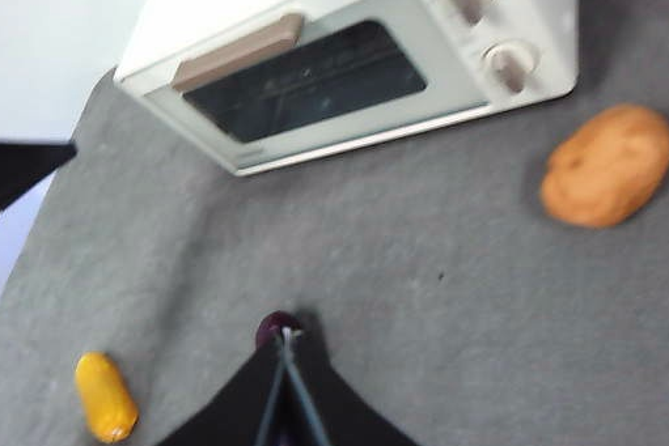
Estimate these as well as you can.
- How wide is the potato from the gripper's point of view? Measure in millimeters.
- 67 millimeters
